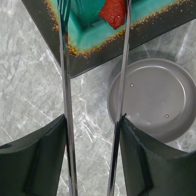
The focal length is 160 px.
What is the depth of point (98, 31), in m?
0.192
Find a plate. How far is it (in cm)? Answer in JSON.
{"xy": [154, 26], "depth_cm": 17.6}
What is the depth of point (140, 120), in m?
0.231
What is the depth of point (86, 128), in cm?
26.9
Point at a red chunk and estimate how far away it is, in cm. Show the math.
Position in the image: (113, 12)
Edge pixels: (98, 15), (125, 15)
Size in pixels = 125 - 98 = 27 px
True size: about 2.9 cm
Depth = focal length * true size / size in pixels = 160 * 2.9 / 27 = 17.2 cm
